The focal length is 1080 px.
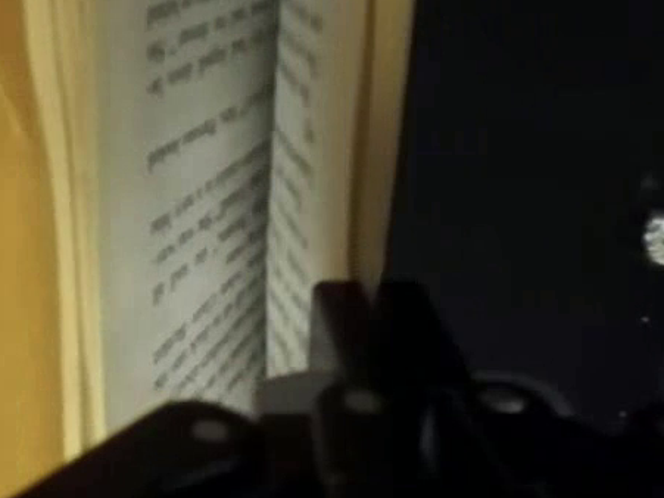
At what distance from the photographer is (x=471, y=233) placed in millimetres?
351

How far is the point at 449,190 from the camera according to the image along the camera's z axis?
34.0 centimetres

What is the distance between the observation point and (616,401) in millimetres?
417

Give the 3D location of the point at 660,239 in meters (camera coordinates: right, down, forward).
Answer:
(0.112, -0.003, 0.399)

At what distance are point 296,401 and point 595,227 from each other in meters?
0.256

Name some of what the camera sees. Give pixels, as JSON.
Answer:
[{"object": "book", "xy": [200, 59]}]

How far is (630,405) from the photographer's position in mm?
422

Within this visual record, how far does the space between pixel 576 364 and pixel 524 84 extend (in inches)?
4.25

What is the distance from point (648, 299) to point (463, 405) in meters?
0.296

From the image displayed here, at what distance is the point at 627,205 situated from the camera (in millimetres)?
391

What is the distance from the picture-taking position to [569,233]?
0.377 meters

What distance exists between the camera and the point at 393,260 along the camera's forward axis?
1.100 ft

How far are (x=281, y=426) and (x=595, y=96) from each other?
0.852 feet

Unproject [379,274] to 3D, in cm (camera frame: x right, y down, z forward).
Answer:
(0.7, 0.4, 17.2)

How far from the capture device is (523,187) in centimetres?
35.8
